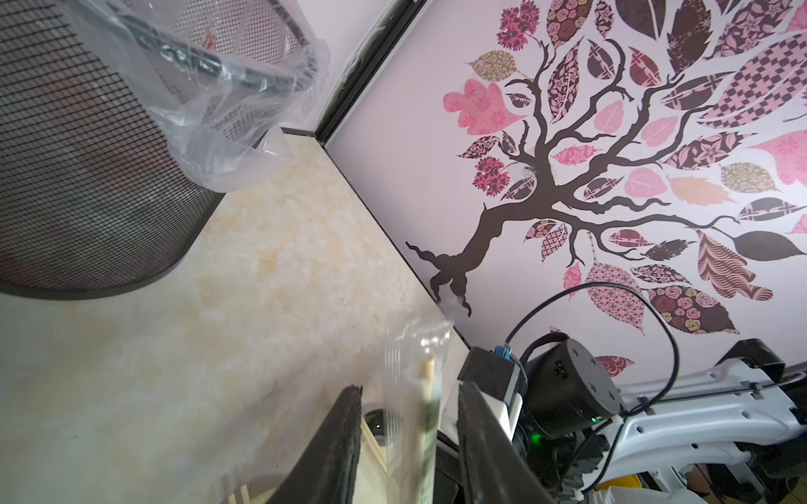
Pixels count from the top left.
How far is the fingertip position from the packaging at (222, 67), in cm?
17.5 cm.
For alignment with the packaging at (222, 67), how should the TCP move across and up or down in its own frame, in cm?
Left: 9.7 cm and up: 9.8 cm.
